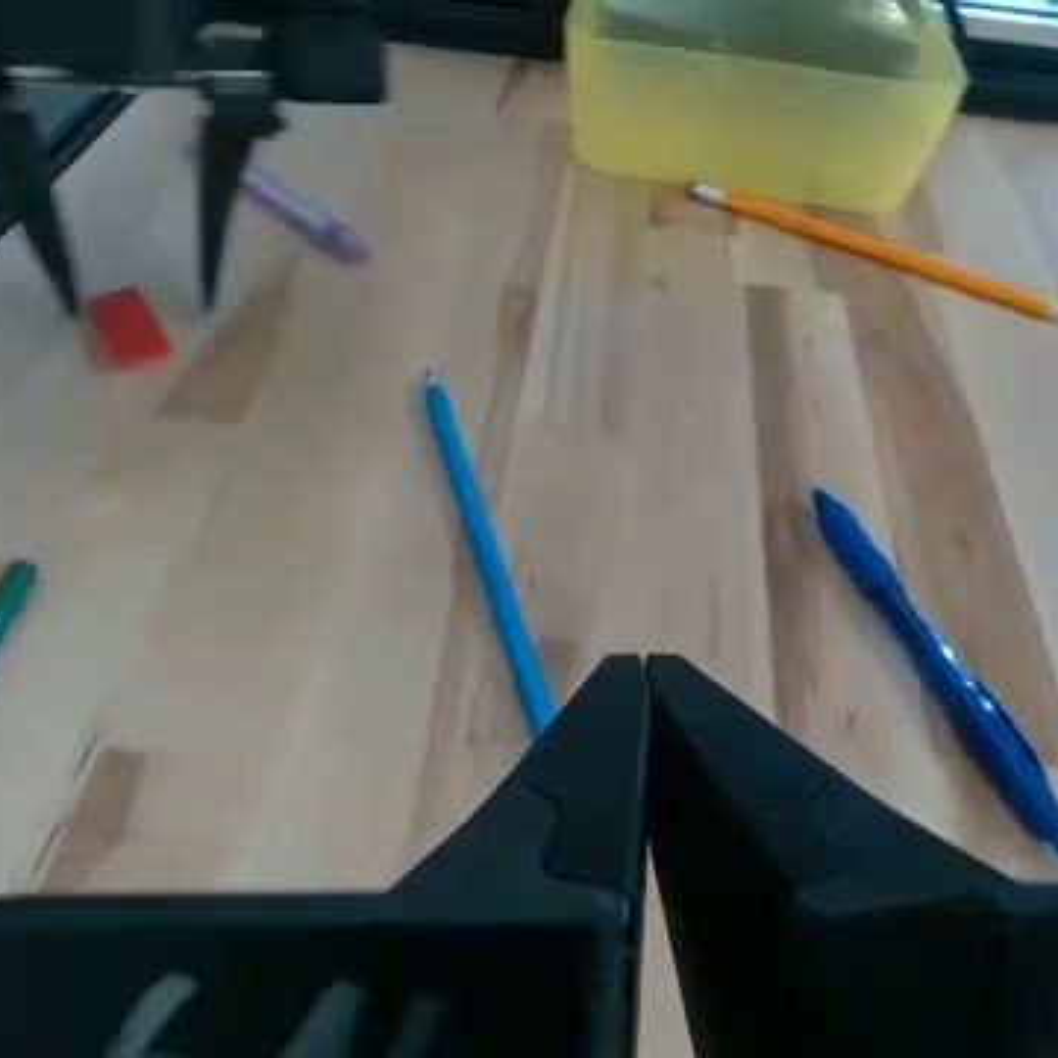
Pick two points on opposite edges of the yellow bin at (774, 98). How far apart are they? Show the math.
Physical size ≈ 17.6 cm
Opposite edges: (571, 107), (956, 107)
Size in the image = 956 - 571 = 385 px
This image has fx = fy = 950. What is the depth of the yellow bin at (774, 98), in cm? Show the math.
Distance = focal length * physical size / size in the image = 950 * 17.6 / 385 = 43.4 cm
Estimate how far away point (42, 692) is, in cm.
25.1
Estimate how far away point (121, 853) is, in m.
0.22
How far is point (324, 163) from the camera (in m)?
0.46
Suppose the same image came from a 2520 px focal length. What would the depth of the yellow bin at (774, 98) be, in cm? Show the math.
Distance = focal length * physical size / size in the image = 2520 * 17.6 / 385 = 115.2 cm
